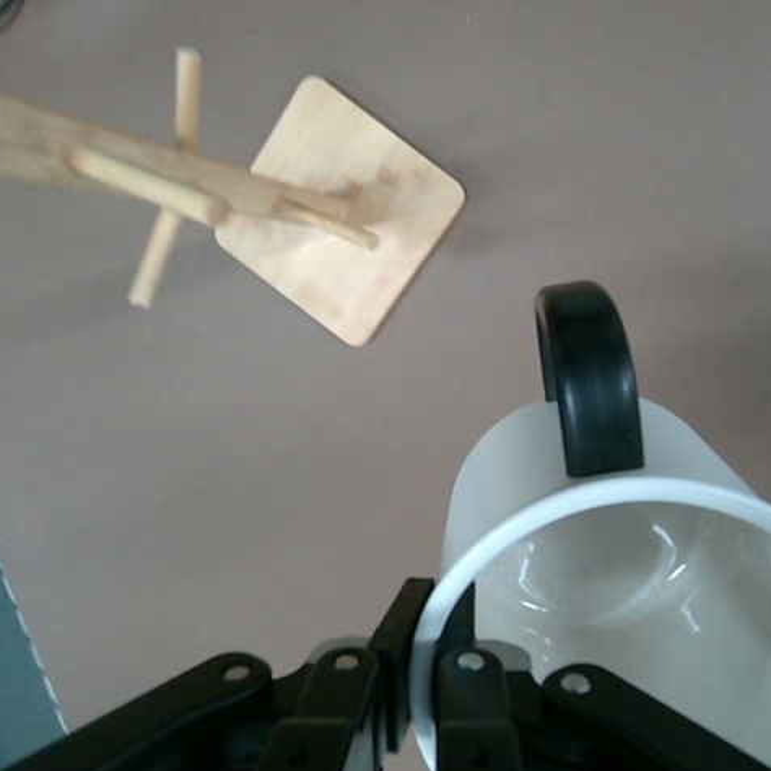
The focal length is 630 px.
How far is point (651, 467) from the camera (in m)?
0.126
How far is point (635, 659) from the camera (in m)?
0.193
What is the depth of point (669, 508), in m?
0.198
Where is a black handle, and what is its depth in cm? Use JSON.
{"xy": [588, 374], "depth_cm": 12.4}
